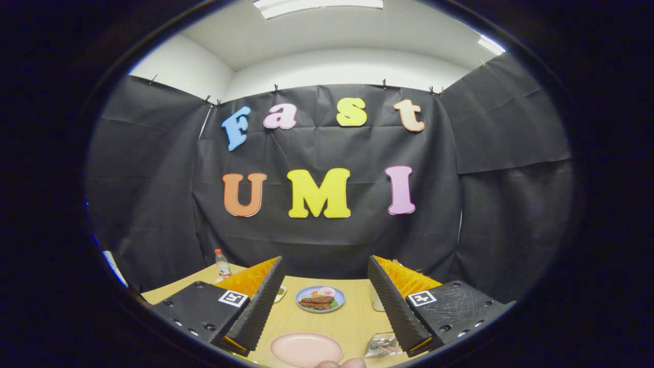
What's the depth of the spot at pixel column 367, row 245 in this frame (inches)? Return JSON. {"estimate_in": 32.6}
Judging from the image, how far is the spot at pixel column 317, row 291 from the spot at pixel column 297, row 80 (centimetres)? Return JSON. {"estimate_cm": 158.9}
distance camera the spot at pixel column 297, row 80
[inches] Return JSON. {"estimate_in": 40.1}
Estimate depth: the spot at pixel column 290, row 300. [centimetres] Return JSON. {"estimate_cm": 51.7}
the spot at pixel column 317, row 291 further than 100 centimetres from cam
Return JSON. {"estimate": false}
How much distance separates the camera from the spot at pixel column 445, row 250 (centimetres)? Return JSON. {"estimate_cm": 77.3}
